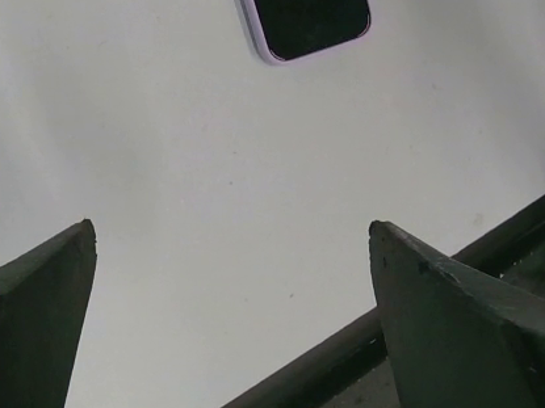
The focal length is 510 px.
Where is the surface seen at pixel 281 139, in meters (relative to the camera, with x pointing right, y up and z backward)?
(0.005, 0.041, -0.323)

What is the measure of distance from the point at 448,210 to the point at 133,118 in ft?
0.86

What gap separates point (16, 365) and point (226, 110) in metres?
0.22

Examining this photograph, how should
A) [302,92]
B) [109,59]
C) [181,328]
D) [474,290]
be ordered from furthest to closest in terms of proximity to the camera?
[302,92] > [181,328] > [109,59] > [474,290]

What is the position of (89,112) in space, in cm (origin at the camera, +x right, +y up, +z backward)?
(-9.5, 4.8, -25.8)

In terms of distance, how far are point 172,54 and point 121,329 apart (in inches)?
6.11

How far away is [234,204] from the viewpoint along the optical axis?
31.0cm

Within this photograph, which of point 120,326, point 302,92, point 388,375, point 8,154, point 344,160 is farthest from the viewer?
point 388,375

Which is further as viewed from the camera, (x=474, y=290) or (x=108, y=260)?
(x=108, y=260)

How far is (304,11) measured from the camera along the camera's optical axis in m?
0.31

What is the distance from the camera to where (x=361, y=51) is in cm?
34.8

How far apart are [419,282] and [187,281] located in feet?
0.68

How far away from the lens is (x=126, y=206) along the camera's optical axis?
10.80 inches

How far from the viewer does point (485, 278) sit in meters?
0.10

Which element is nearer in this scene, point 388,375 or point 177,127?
point 177,127

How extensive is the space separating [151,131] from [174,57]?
44 millimetres

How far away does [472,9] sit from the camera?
1.314 ft

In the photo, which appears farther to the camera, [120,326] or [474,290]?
[120,326]

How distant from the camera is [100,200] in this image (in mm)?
266

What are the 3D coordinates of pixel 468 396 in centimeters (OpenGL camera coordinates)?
(3.3, -3.3, -9.1)

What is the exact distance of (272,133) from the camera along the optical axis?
0.32 meters

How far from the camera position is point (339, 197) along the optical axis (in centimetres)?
35.3

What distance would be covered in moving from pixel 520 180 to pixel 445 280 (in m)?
0.40
